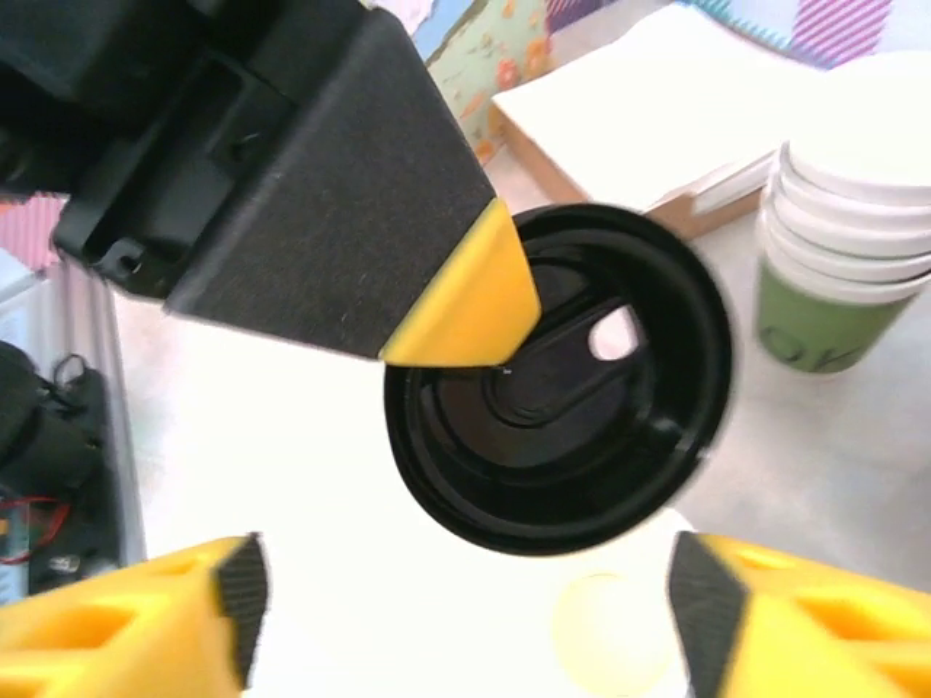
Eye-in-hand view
(1) What is the forward (approach-axis) distance from the jaw tips to the black lid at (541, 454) (cm)?
Solution: Around 6cm forward.
(2) What lateral offset do the fingertips have to make up to be aligned with the paper cup at (819, 320) (cm)?
Solution: From here, 19cm to the right.
(3) The black lid is on the left or the right of the end effector?
Solution: Right, no doubt.
